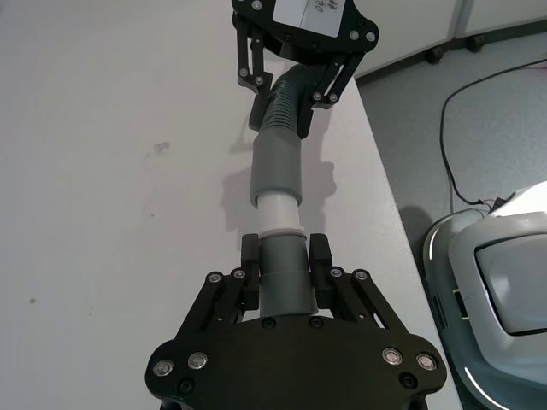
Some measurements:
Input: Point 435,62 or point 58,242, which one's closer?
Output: point 58,242
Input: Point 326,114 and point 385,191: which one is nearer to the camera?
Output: point 385,191
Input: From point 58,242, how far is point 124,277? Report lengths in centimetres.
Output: approx. 9.3 cm
